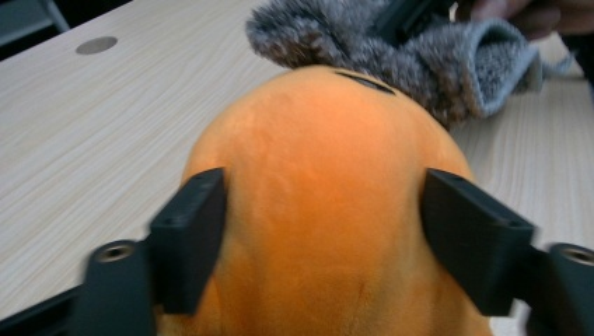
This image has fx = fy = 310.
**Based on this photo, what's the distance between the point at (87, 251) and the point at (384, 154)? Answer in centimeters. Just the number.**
18.7

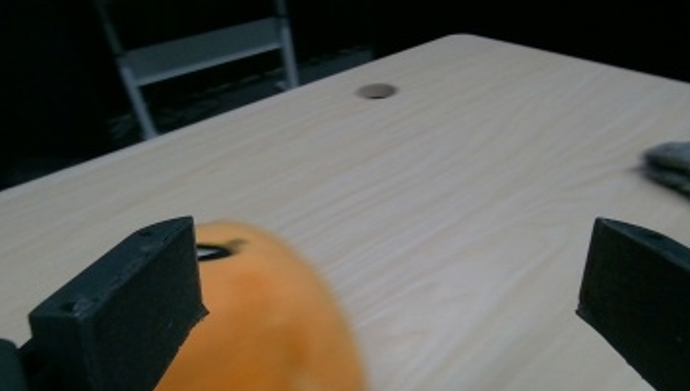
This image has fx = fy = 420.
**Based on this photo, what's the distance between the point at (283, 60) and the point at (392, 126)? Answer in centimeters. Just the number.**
186.2

